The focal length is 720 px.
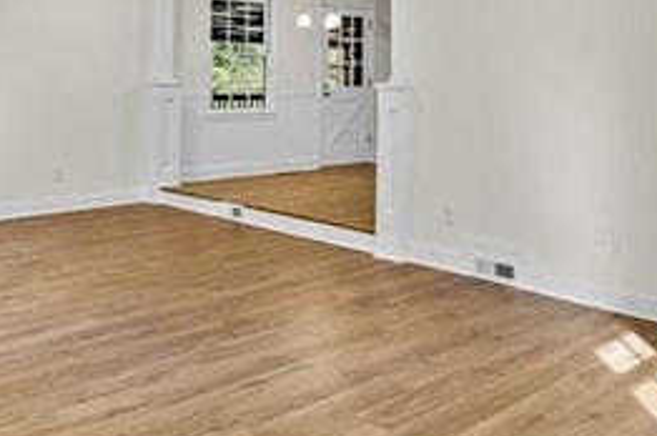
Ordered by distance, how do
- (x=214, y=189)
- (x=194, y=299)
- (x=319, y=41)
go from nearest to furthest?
(x=194, y=299)
(x=214, y=189)
(x=319, y=41)

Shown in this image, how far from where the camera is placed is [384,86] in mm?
5030

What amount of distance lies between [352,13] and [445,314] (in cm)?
644

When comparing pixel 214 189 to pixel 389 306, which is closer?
pixel 389 306

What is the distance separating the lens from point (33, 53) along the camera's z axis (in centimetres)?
689

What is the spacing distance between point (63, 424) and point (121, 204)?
4.91 meters

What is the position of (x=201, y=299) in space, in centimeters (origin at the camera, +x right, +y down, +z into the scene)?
(-70, 44, 446)

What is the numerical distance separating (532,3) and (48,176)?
16.4 ft

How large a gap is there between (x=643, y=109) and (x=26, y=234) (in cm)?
495

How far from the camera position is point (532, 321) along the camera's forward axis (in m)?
3.78

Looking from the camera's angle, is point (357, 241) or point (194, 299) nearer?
point (194, 299)

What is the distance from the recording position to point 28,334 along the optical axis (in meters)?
3.96

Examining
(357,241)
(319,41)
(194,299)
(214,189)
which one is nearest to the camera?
(194,299)

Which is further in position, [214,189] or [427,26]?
[214,189]

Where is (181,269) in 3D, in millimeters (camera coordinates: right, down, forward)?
(-943, 308, 5134)

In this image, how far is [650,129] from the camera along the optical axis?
11.8 feet

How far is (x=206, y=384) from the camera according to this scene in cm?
325

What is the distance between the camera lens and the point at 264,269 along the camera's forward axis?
16.7 ft

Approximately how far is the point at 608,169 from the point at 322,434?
2.16m

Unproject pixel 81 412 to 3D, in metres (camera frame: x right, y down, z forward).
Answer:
(-0.91, 0.71, 3.06)

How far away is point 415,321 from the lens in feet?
12.8

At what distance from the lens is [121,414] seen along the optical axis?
3016 millimetres

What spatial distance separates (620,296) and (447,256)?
1.28 m
